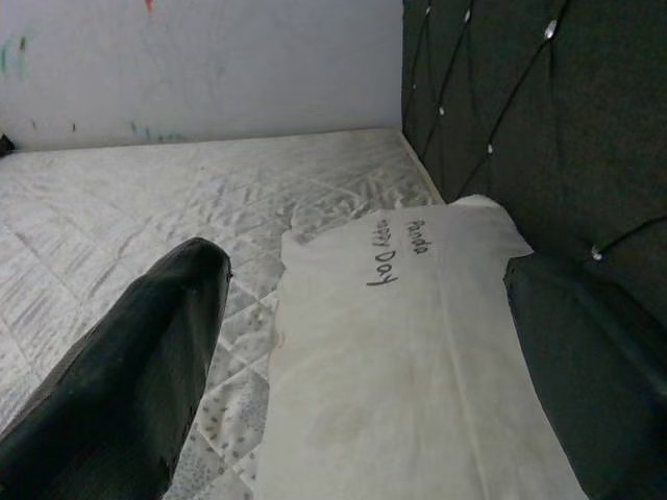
Distance of point (121, 211) from the lens? (Unit: mm) Just the number. 950
Depth to point (220, 456), please. (Unit: mm) Just the number. 457
Find the distance between point (633, 161) and the camera. (Unit: mm) Just the number. 360
what is distance between point (121, 211) and point (220, 456)
(Unit: mm) Just the number. 680
Could you tell me how far apart point (633, 161) and point (136, 215) really are? (Unit: mm) Just the number. 897
